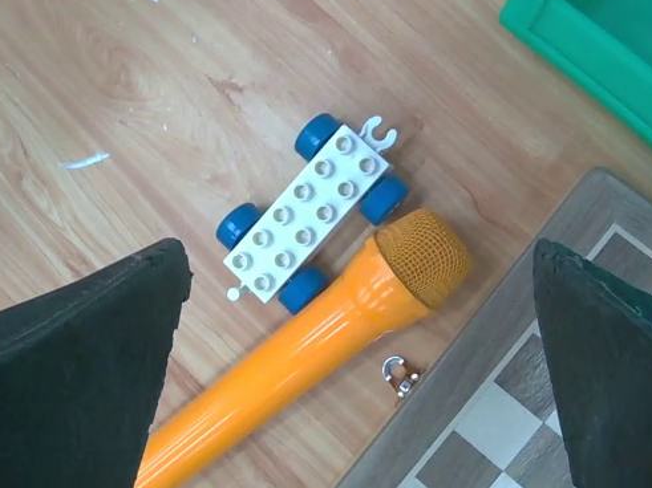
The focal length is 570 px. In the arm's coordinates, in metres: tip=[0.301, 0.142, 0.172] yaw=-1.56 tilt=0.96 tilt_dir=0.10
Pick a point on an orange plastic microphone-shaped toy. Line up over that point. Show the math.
Orange plastic microphone-shaped toy: pixel (408, 269)
Where the gripper would land: (399, 245)
Gap right in the picture ≈ 0.004 m
Gap up in the picture ≈ -0.011 m
Picture right, in the arm's axes = (cos(yaw), sin(yaw)) = (cos(-1.56), sin(-1.56)) = (0.011, -1.000)
Picture up, in the arm's axes = (-sin(yaw), cos(yaw)) = (1.000, 0.011)
Move = gap right × picture right + gap up × picture up = 0.004 × (0.011, -1.000) + (-0.011) × (1.000, 0.011) = (-0.011, -0.004) m
Target = tip + move = (0.301, 0.142) + (-0.011, -0.004) = (0.290, 0.138) m
Length of the move = √((-0.011)² + (-0.004)²) = 0.012 m
Lined up before the move (within 0.02 m)? 0.012 < 0.02, so yes
